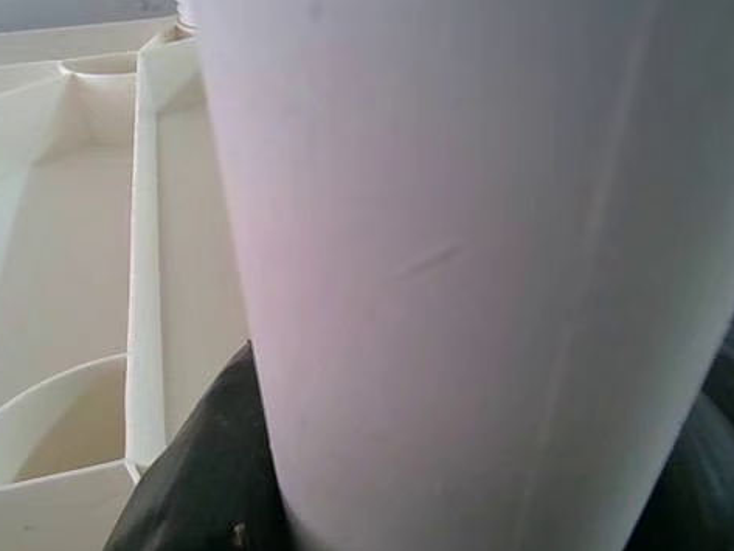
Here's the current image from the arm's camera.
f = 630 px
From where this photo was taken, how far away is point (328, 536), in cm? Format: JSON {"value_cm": 5.9}
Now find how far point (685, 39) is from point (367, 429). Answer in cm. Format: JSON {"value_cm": 3.7}
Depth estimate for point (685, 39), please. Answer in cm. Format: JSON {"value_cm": 4.3}
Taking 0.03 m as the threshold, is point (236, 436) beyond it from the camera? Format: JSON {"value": true}
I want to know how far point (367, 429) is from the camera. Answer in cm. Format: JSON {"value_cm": 5.2}
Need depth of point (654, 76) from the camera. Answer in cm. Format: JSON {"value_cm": 4.4}
